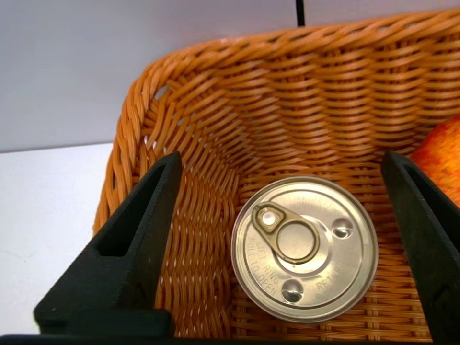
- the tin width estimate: 6.7 cm.
